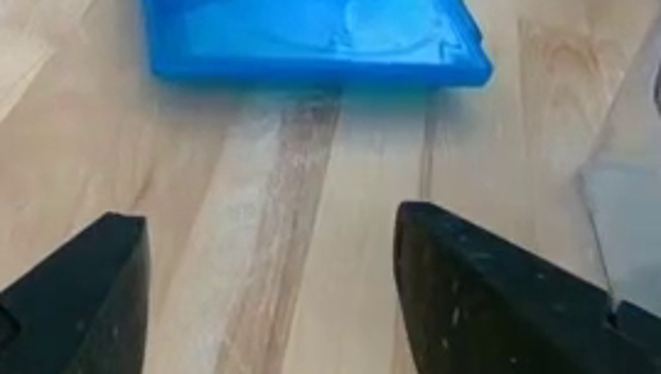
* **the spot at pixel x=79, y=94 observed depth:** 35 cm
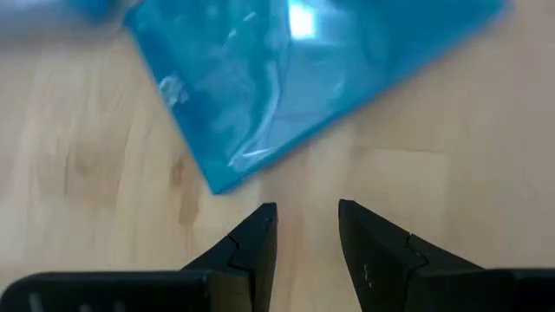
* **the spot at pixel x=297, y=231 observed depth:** 16 cm
